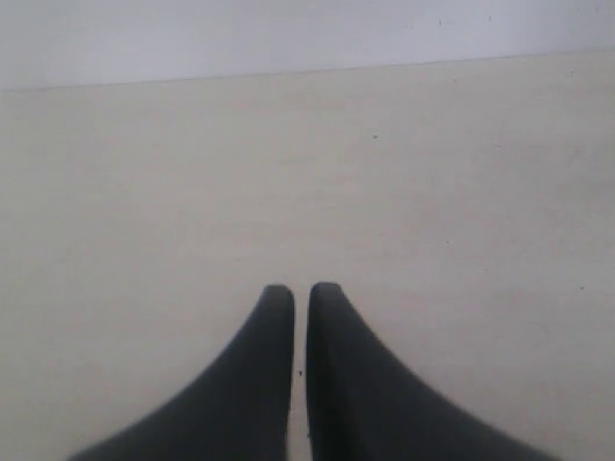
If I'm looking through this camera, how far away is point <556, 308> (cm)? About 34.4 cm from the camera.
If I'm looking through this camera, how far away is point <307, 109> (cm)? About 59.0 cm from the camera.
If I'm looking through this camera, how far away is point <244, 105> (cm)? About 61.4 cm from the camera.
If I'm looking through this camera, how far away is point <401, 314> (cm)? About 35.1 cm from the camera.
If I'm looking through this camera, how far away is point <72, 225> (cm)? About 46.2 cm from the camera.
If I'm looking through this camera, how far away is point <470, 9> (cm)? About 61.1 cm from the camera.
